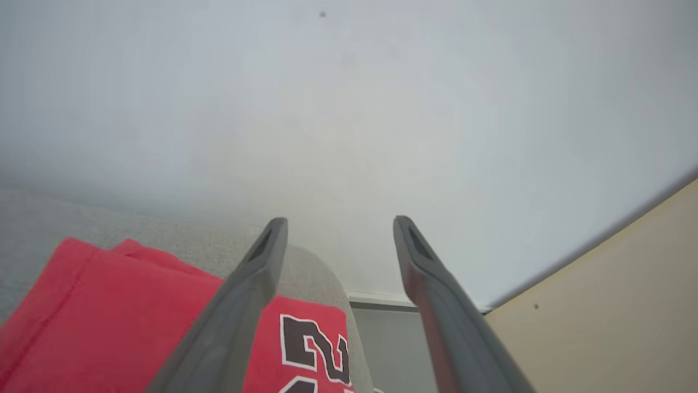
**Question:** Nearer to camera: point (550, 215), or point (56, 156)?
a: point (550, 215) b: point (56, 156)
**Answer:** b

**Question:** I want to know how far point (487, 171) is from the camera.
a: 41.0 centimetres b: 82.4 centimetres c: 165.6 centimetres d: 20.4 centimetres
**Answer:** a

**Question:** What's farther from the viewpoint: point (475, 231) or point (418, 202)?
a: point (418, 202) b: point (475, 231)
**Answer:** b

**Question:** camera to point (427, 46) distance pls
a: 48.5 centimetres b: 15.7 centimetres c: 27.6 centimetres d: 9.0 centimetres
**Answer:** c

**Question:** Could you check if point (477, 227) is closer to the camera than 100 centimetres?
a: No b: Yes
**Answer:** b

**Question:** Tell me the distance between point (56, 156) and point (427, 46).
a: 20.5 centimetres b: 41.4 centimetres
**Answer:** b

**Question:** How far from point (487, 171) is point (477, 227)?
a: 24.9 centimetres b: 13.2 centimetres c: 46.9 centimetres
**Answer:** b

